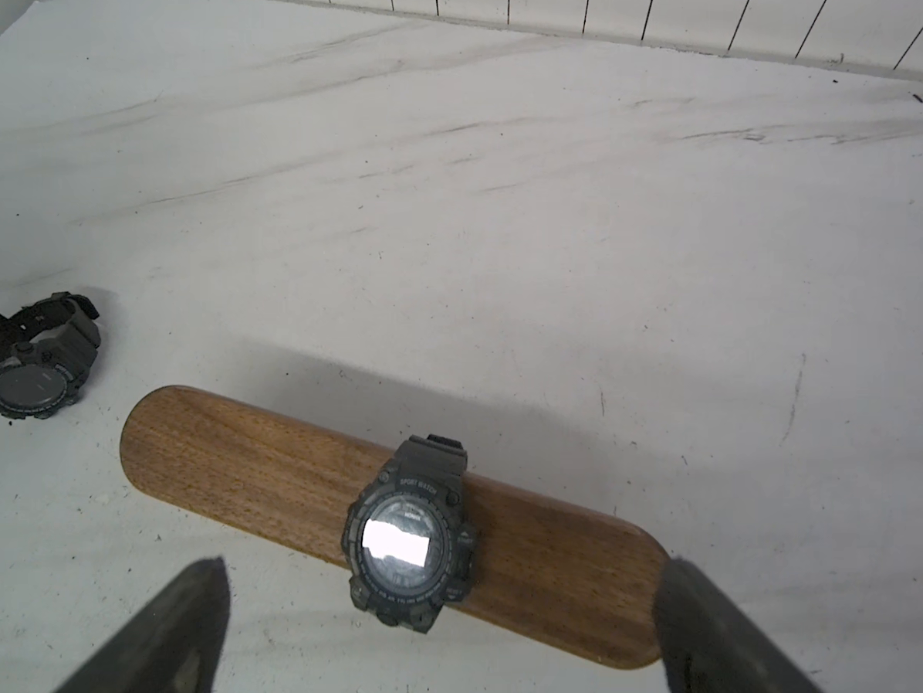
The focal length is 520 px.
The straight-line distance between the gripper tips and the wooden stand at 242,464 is 170 millimeters.
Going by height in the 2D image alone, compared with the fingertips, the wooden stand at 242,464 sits higher.
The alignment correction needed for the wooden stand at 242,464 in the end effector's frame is 92 millimeters left and 83 millimeters down.
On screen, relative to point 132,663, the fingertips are higher.
